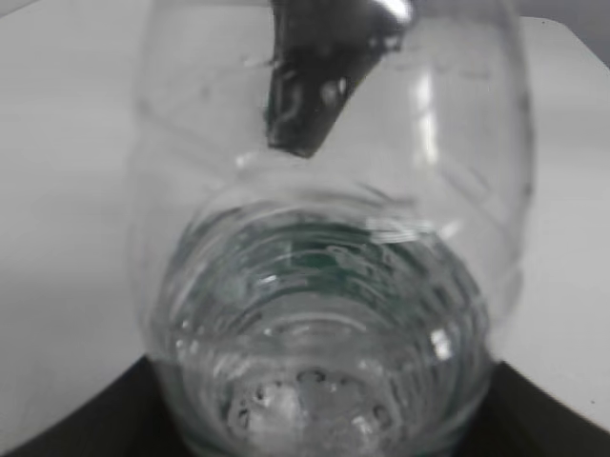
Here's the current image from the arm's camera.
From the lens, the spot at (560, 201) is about 10.4 in away.
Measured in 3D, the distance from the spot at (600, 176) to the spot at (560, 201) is 1.6 in.
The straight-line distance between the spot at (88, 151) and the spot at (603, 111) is 14.0 in.
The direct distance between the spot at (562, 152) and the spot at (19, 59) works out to 15.8 in.
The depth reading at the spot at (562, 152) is 12.0 in.
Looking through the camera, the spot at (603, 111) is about 13.7 in away.
